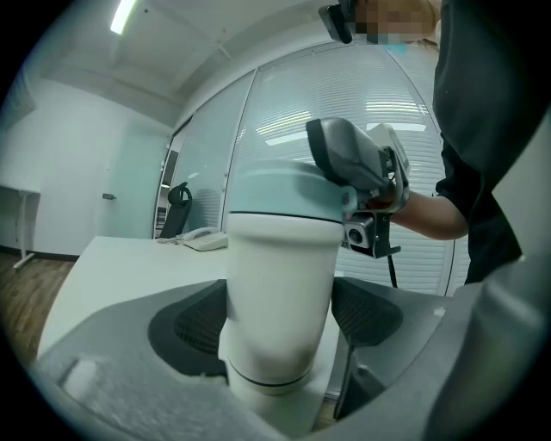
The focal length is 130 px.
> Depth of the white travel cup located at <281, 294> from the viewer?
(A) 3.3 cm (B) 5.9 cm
B
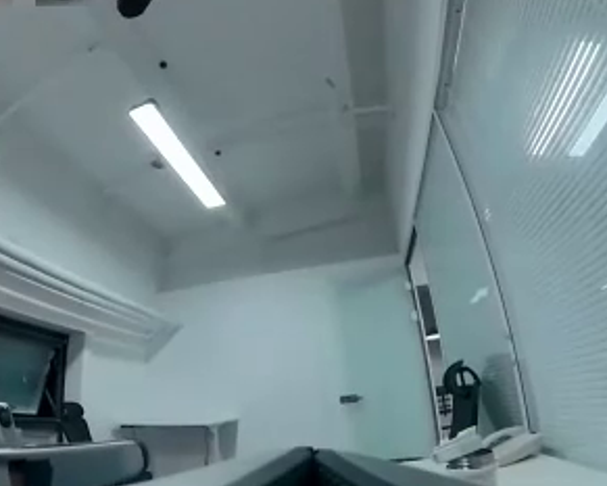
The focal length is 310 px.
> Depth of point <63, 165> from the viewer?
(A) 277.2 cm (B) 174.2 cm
A
